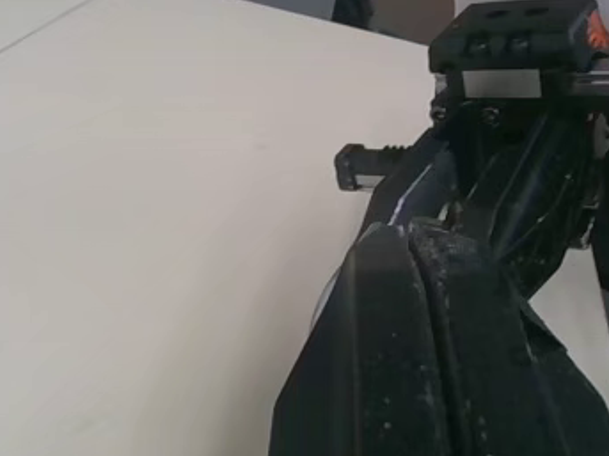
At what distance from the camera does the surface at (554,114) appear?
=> ~14.9 centimeters.
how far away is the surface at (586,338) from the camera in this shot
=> ~31.6 centimeters.
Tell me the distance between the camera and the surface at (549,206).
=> ~14.2 centimeters.
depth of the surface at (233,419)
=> ~25.1 centimeters.
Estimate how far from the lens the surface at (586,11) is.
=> ~14.9 centimeters.
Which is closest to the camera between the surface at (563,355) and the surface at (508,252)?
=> The surface at (563,355).
